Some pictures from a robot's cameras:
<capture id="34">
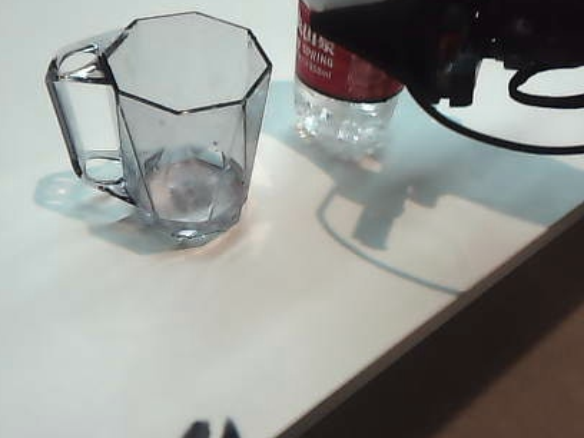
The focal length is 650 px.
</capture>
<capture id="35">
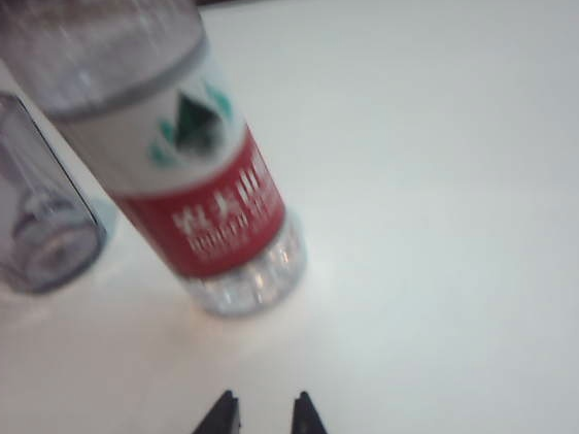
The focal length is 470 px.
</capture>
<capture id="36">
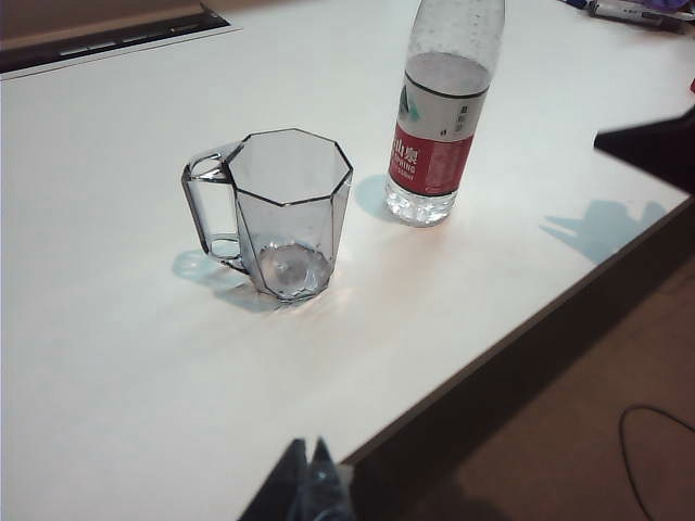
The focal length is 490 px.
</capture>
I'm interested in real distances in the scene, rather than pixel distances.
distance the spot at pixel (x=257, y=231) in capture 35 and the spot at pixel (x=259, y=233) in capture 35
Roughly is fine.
2 mm.
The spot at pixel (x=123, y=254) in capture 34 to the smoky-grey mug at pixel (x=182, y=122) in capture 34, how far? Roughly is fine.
101 mm.
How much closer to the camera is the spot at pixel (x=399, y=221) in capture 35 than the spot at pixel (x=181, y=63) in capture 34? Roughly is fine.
96 mm.
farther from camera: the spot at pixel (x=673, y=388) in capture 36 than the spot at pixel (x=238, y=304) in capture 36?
Yes.
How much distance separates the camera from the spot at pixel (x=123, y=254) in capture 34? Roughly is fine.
356 mm.
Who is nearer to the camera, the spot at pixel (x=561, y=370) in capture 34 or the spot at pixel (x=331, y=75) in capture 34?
The spot at pixel (x=331, y=75) in capture 34.
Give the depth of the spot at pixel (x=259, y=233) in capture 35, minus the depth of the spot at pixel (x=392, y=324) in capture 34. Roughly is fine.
-144 mm.
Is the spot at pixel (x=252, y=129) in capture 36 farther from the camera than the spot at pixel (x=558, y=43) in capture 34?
Yes.
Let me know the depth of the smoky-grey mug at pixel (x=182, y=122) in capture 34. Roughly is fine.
291 mm.
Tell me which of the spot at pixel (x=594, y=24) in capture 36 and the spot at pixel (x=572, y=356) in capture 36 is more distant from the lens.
The spot at pixel (x=572, y=356) in capture 36.
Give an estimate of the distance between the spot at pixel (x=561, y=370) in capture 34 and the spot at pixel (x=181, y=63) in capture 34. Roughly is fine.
1094 mm.
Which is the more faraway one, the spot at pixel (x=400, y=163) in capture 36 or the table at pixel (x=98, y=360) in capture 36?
The spot at pixel (x=400, y=163) in capture 36.
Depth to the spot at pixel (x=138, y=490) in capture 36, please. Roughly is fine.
271 mm.
